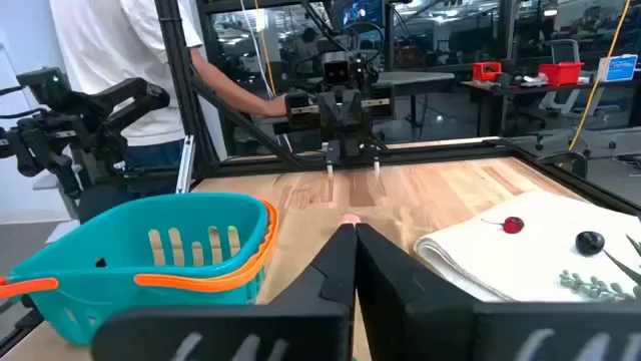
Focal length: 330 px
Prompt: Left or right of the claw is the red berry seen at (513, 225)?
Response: right

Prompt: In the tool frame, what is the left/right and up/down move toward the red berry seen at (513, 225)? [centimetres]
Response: 22.7 right and 14.0 down

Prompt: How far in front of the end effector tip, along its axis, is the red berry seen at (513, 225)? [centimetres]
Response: 26.9

